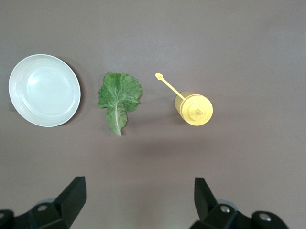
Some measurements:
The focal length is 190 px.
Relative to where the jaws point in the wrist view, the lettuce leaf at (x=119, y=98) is 2.6 inches up.
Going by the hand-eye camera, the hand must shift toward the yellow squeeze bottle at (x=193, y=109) up.
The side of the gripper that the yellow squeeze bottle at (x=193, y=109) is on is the right.
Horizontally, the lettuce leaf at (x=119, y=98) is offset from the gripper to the left.
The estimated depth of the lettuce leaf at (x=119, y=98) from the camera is 20.0 inches.
